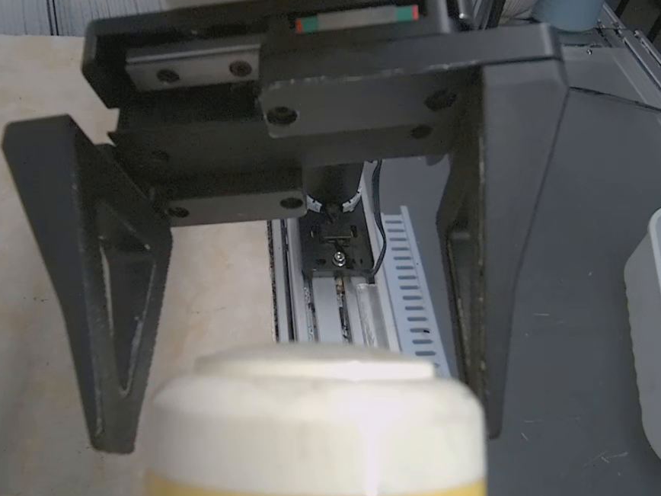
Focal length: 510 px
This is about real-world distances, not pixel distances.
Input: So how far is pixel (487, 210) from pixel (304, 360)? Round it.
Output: Approximately 8 centimetres.
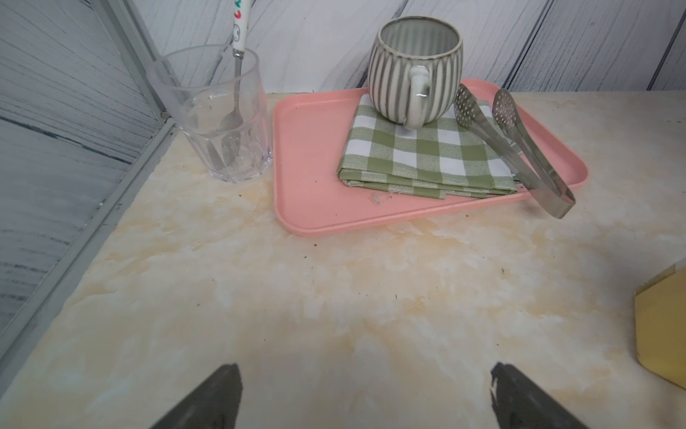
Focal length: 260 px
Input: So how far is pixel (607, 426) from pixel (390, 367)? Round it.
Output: Approximately 12 centimetres.
